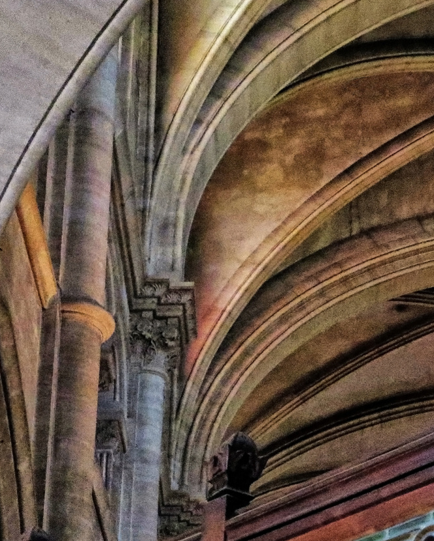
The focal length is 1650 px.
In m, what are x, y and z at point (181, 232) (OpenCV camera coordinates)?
(-0.29, -0.31, 13.31)

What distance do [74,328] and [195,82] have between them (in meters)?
3.39

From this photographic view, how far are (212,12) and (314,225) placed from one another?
430cm

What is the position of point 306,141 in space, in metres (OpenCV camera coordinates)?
(0.90, -1.29, 16.47)

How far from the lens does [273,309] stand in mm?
17550

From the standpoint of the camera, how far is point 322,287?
57.7 feet

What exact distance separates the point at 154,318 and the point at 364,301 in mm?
4887

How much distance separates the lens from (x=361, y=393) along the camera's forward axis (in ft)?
72.0

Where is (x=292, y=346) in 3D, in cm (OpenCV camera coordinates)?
(82, 83, 1796)

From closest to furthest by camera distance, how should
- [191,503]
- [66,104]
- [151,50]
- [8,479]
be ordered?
1. [66,104]
2. [8,479]
3. [151,50]
4. [191,503]

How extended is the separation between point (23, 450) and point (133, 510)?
157 inches

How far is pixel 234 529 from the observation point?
182 inches

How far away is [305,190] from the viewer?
647 inches

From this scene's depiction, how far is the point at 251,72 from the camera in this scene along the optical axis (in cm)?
1306

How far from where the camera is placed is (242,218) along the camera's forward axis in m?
16.4

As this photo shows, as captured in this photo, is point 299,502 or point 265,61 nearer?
point 299,502

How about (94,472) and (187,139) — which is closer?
(94,472)

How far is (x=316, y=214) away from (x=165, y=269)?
3.30m

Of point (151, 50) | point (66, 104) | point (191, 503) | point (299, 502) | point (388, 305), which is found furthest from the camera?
point (388, 305)

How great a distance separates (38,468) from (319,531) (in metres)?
5.13

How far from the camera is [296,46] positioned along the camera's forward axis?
1327cm

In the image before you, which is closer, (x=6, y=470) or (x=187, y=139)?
(x=6, y=470)

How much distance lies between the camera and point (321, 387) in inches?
830
